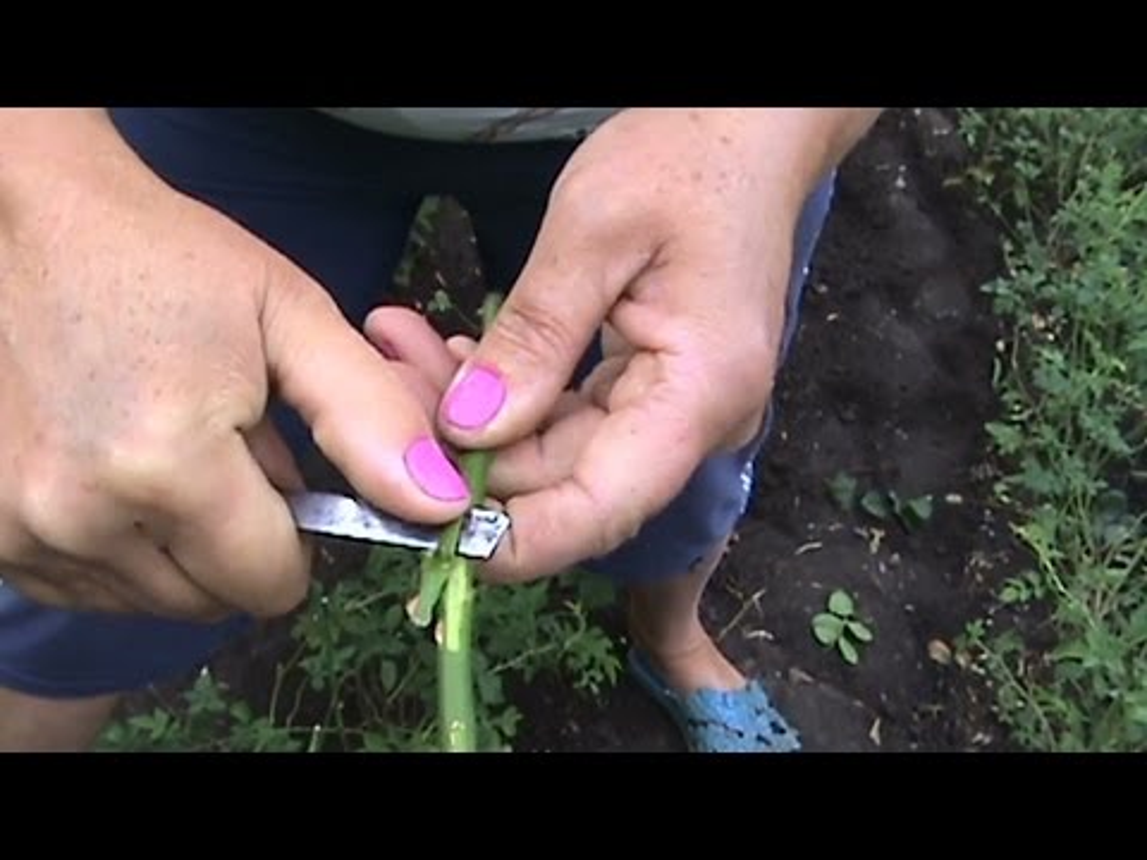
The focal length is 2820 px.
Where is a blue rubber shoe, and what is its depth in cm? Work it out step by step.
Position in the image: (720, 715)
Edges: (629, 670), (799, 748)
Span in the image = √((799 − 629)² + (748 − 670)²) = 187 px
Actual span ≈ 15.0 cm
Depth = focal length × actual span / span in the image = 2820 × 15.0 / 187 = 226.2 cm
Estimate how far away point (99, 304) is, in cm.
147.8
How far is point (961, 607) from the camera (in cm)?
238.1
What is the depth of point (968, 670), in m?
2.34
